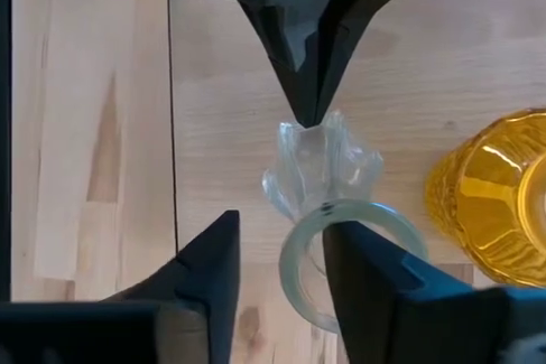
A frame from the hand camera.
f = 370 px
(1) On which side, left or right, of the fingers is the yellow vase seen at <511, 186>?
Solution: right
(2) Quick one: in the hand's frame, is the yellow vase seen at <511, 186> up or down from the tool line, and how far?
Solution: 0.5 centimeters up
